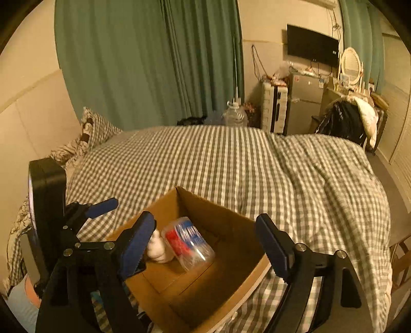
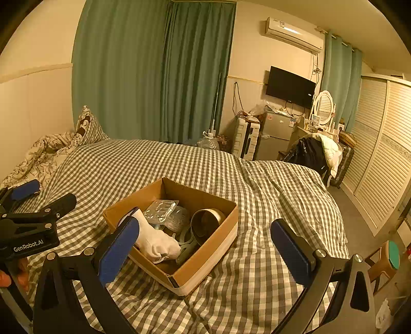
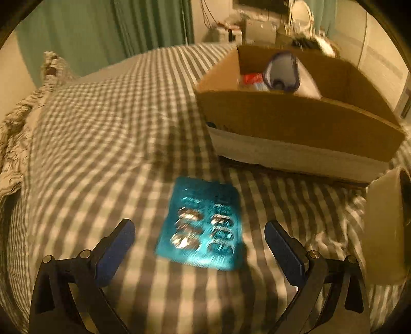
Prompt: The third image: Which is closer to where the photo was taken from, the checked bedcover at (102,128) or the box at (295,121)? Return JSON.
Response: {"estimate": "box"}

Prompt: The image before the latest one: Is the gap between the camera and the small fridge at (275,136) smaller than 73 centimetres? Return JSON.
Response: {"estimate": false}

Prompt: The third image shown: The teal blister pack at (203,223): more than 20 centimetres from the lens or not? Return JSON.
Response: {"estimate": false}

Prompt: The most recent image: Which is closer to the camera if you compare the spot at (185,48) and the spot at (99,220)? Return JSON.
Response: {"estimate": "spot at (99,220)"}

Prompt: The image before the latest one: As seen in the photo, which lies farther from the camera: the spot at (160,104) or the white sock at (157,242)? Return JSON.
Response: {"estimate": "spot at (160,104)"}

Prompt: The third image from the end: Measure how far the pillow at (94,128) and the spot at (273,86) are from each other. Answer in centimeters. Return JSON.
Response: {"estimate_cm": 162}

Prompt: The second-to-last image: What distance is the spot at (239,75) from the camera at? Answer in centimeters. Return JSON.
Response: {"estimate_cm": 189}

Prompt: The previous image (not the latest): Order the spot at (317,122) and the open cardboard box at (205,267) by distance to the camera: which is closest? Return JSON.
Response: {"estimate": "open cardboard box at (205,267)"}

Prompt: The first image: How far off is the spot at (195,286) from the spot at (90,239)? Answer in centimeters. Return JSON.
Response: {"estimate_cm": 29}

